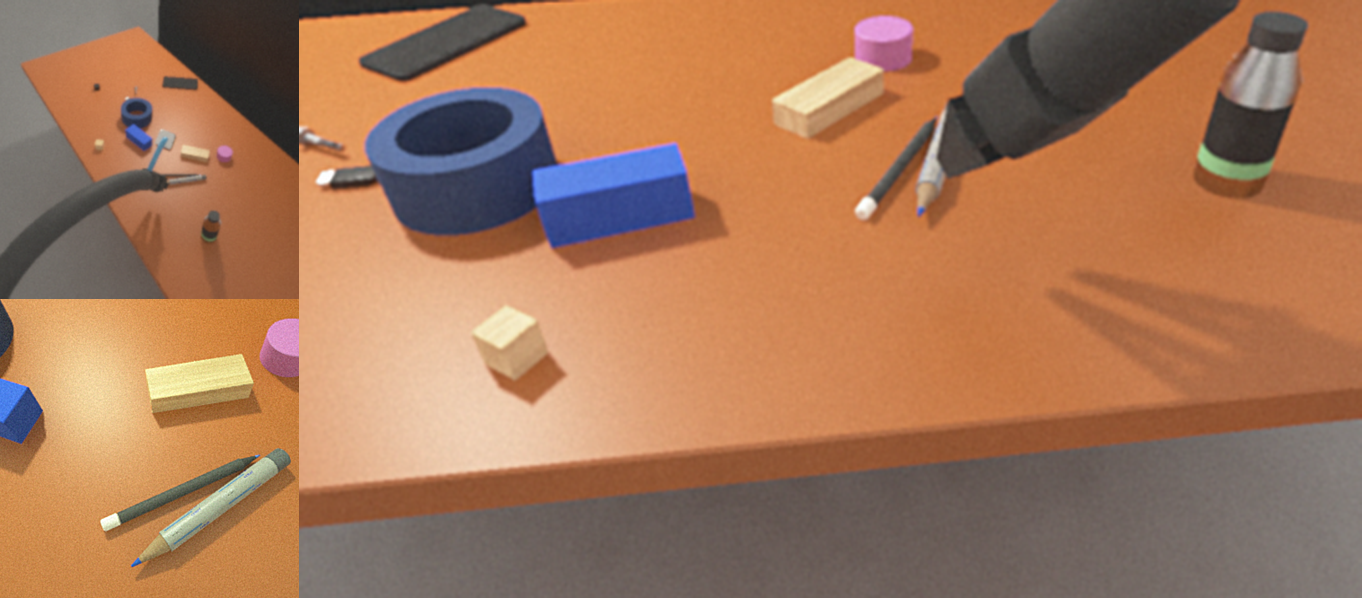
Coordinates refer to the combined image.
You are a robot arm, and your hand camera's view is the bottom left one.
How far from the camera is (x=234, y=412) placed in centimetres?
28.0

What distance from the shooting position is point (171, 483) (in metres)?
0.25

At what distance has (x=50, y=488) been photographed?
0.25m

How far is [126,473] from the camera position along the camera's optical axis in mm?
257

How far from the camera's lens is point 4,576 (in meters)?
0.22

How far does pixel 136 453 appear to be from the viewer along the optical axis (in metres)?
0.27

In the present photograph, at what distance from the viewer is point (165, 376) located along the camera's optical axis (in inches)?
10.88

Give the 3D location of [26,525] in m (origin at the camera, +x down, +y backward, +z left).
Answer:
(0.061, -0.240, 0.097)

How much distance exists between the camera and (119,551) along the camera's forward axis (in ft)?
0.74

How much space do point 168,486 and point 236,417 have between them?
90mm

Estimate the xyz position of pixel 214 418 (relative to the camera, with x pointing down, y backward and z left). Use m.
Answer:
(-0.027, -0.278, -0.058)

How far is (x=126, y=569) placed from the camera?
0.725 feet

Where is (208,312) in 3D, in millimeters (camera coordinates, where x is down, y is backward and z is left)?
(-150, -343, -65)
